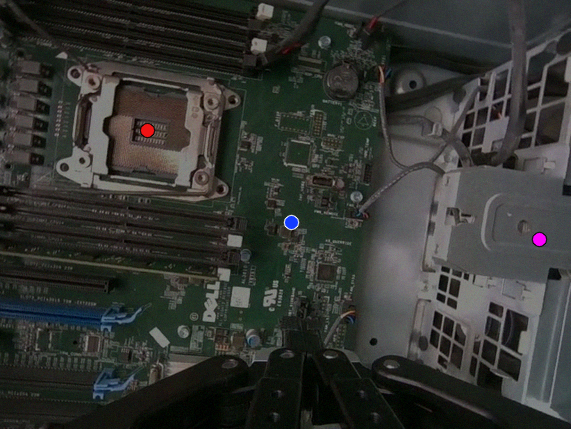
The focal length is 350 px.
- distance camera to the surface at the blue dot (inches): 9.0
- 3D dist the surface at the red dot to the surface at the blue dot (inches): 4.2
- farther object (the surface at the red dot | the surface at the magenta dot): surface at the red dot
